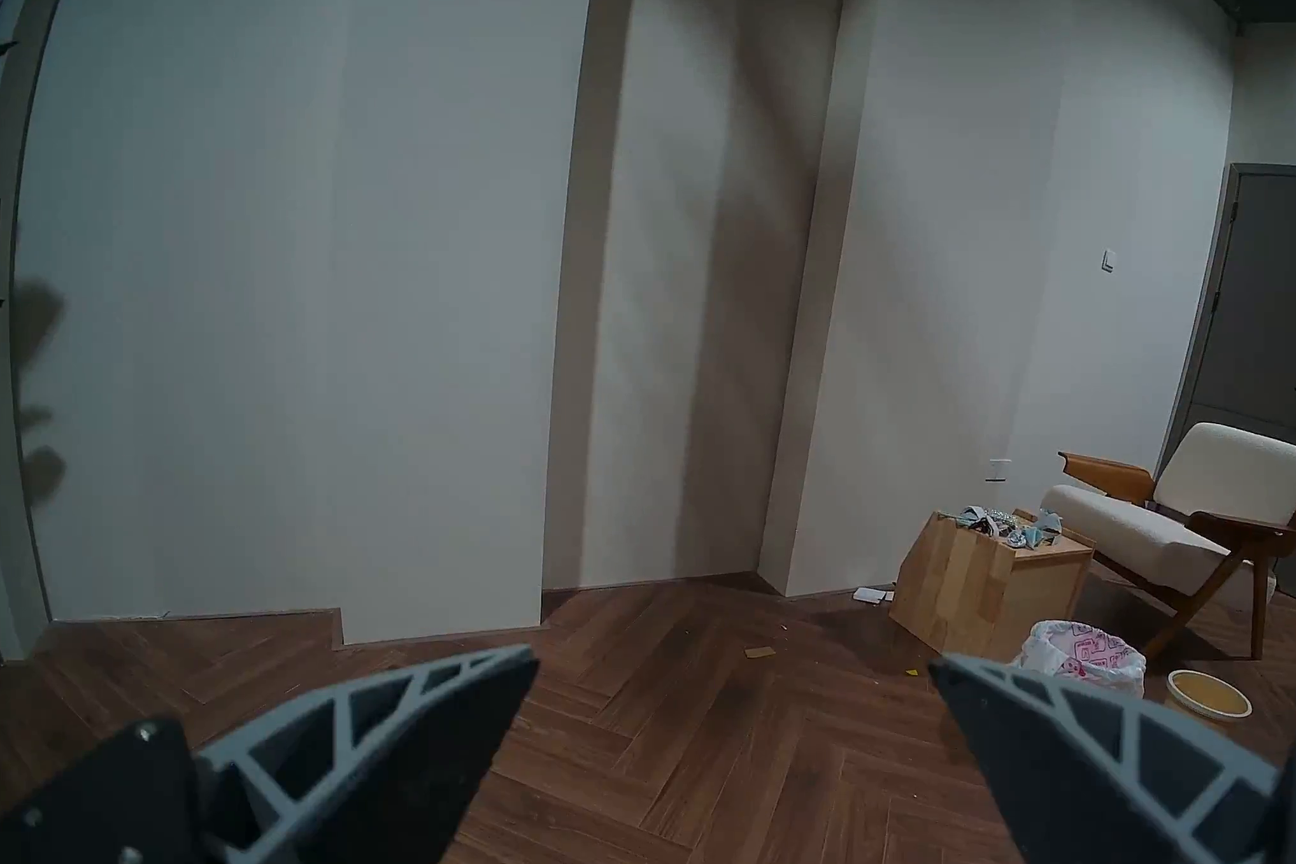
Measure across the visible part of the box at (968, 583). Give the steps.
Real size ≈ 52.5 cm
Edges: (899, 572), (1076, 602)
Apparent size = √((1076 − 899)² + (602 − 572)²) = 180 px
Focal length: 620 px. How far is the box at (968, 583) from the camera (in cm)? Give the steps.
Depth = focal length × real size ÷ apparent size = 620 × 52.5 ÷ 180 = 180.8 cm
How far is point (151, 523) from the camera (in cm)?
129.1
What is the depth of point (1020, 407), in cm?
269.5
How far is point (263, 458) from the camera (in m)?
1.39
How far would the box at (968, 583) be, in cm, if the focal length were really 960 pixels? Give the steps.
Depth = focal length × real size ÷ apparent size = 960 × 52.5 ÷ 180 = 280.0 cm
